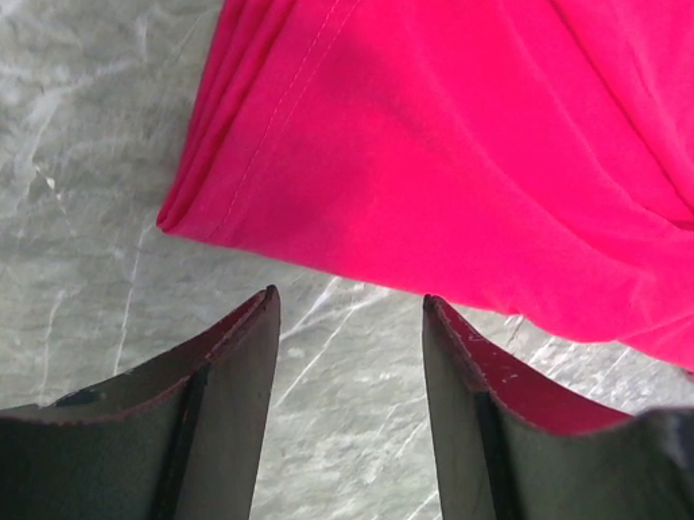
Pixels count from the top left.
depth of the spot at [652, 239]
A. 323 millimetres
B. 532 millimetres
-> A
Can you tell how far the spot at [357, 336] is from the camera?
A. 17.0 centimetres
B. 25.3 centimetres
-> B
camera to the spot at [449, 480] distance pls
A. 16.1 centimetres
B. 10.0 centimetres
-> B
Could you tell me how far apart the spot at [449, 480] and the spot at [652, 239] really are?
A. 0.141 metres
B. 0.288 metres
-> B
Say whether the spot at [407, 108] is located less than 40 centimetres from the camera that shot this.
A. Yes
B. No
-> A
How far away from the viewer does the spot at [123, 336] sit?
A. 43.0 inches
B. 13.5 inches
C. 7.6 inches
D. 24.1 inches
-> C
